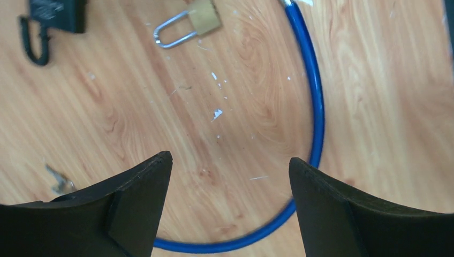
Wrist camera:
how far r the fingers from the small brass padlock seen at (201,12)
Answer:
160mm.
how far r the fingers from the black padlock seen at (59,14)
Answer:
236mm.
